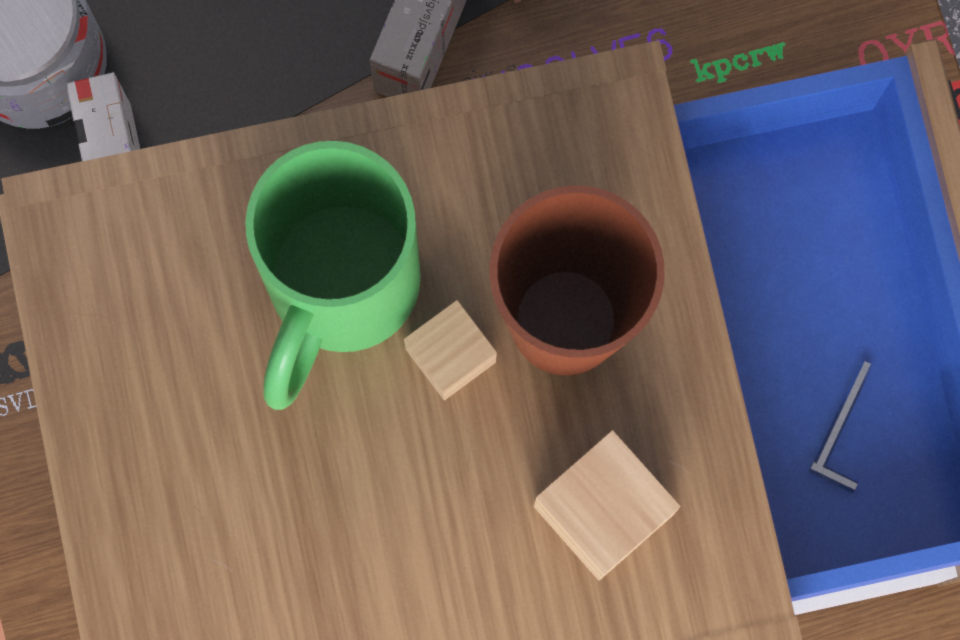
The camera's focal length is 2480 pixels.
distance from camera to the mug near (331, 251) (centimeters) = 106
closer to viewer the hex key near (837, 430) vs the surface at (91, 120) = hex key near (837, 430)
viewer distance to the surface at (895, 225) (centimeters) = 116
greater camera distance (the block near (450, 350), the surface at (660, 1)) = surface at (660, 1)
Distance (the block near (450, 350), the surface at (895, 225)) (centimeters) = 25
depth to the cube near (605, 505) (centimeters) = 100
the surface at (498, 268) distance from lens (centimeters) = 95
